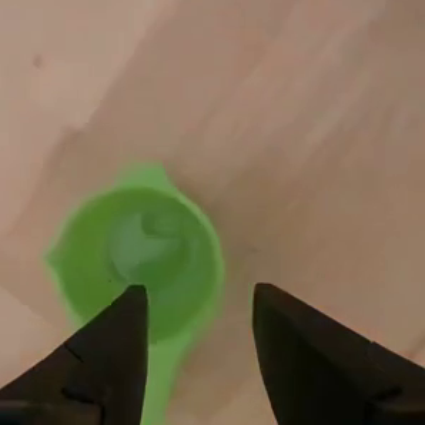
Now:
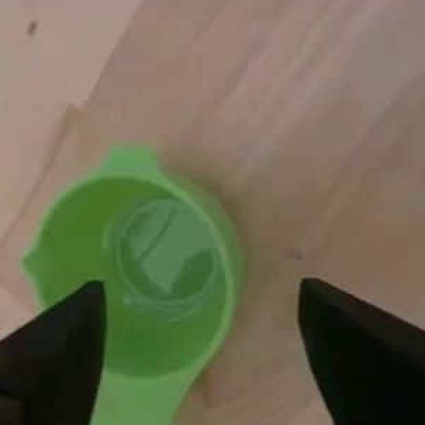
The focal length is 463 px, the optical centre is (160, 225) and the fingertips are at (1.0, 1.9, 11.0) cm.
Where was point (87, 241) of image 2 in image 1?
[93, 242]
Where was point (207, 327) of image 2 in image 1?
[186, 309]
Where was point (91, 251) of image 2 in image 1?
[94, 250]
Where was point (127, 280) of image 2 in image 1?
[122, 272]
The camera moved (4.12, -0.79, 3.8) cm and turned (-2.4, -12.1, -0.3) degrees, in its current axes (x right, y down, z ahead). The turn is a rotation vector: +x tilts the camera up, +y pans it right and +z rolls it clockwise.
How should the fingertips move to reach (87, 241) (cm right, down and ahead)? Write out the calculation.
In image 1: (93, 242)
Lens distortion: small
Without the rotation = (93, 242) rotated by (2.4, 12.1, 0.3) degrees = (191, 222)
Disparity in x = 191 - 87 = 104 px
Pixels from centre = 191 - 160 = 31 px
Depth = (focal length * move right - pixels from centre * move ahead) / disparity = (463 * 4.12 - 31 * 3.8) / 104 = (1907.56 - 117.8) / 104 = 1789.76 / 104 = 17.2 cm
Right of the camera = (x - centre x) * depth / focal length = (87 - 160) * 17.2 / 463 = -2.7 cm
Down from the camera = (y - centre y) * depth / focal length = (241 - 225) * 17.2 / 463 = 0.6 cm
Offset = (right, down, depth) - fingertips = (-2.7, 0.6, 17.2) - (1.0, 1.9, 11.0) = (-3.7, -1.3, 6.2) cm
Between the fingers? no
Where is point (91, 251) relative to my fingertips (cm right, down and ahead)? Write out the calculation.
In image 1: (94, 250)
Lens distortion: small
Without the rotation = (94, 250) rotated by (2.4, 12.1, 0.3) degrees = (192, 230)
Disparity in x = 192 - 91 = 101 px
Pixels from centre = 192 - 160 = 32 px
Depth = (focal length * move right - pixels from centre * move ahead) / disparity = (463 * 4.12 - 32 * 3.8) / 101 = (1907.56 - 121.6) / 101 = 1785.96 / 101 = 17.7 cm
Right of the camera = (x - centre x) * depth / focal length = (91 - 160) * 17.7 / 463 = -2.6 cm
Down from the camera = (y - centre y) * depth / focal length = (251 - 225) * 17.7 / 463 = 1.0 cm
Offset = (right, down, depth) - fingertips = (-2.6, 1.0, 17.7) - (1.0, 1.9, 11.0) = (-3.6, -0.9, 6.7) cm
Between the fingers? no
